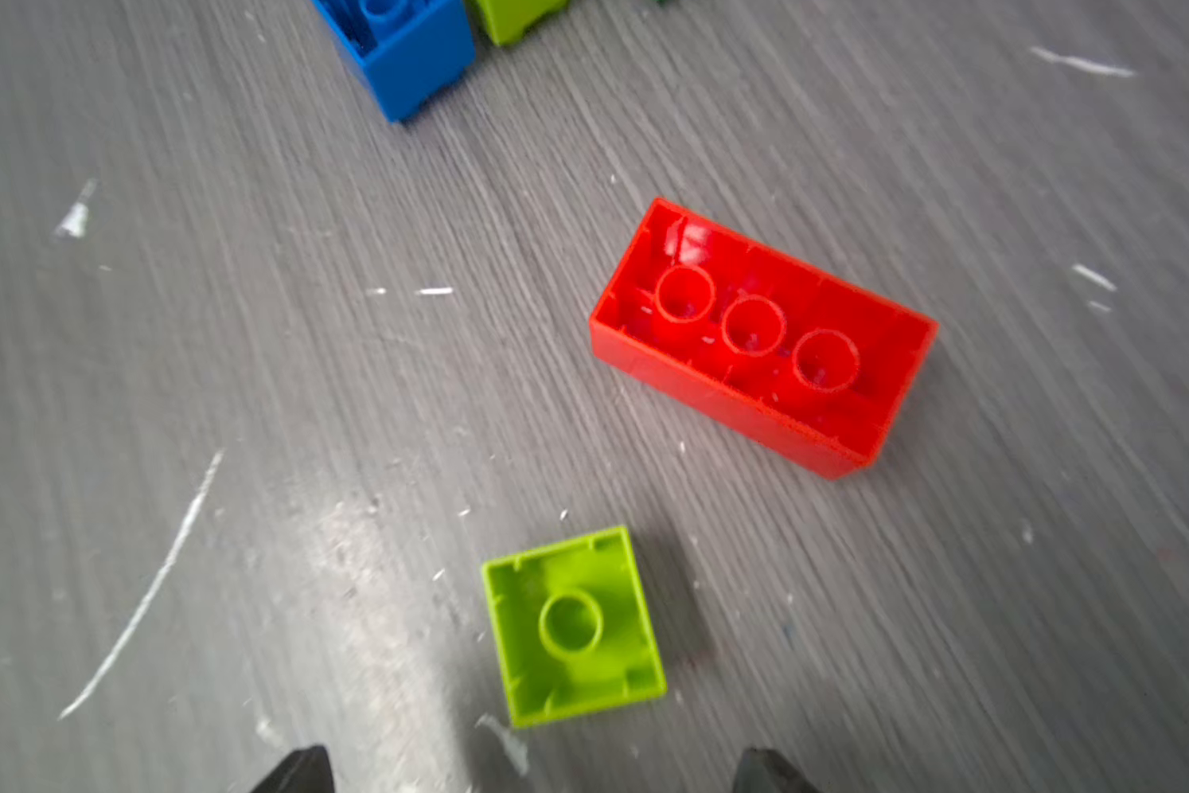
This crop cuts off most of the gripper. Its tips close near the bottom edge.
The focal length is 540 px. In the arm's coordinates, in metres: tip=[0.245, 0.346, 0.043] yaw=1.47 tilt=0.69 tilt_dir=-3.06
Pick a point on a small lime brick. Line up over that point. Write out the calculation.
Small lime brick: at (573, 626)
Where the gripper would land: (569, 730)
Offset right in the image ≈ 0.003 m
Offset up in the image ≈ 0.022 m
Image right, in the arm's axes = (cos(yaw), sin(yaw)) = (cos(1.47), sin(1.47)) = (0.101, 0.995)
Image up, in the arm's axes = (-sin(yaw), cos(yaw)) = (-0.995, 0.101)
Move = offset right · image right + offset up · image up = 0.003 · (0.101, 0.995) + 0.022 · (-0.995, 0.101) = (-0.022, 0.005) m
New position = tip + move = (0.245, 0.346) + (-0.022, 0.005) = (0.223, 0.351) m
Distance to move = √((-0.022)² + 0.005²) = 0.023 m
Already lined up (within 0.02 m)? 0.023 ≥ 0.02, so no
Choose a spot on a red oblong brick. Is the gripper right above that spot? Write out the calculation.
Red oblong brick: at (760, 344)
Where the gripper would land: (569, 730)
Offset right in the image ≈ 0.046 m
Offset up in the image ≈ 0.082 m
Image right, in the arm's axes = (cos(yaw), sin(yaw)) = (cos(1.47), sin(1.47)) = (0.101, 0.995)
Image up, in the arm's axes = (-sin(yaw), cos(yaw)) = (-0.995, 0.101)
Move = offset right · image right + offset up · image up = 0.046 · (0.101, 0.995) + 0.082 · (-0.995, 0.101) = (-0.077, 0.054) m
New position = tip + move = (0.245, 0.346) + (-0.077, 0.054) = (0.168, 0.400) m
Distance to move = √((-0.077)² + 0.054²) = 0.094 m
Lined up (within 0.02 m)? 0.094 ≥ 0.02, so no
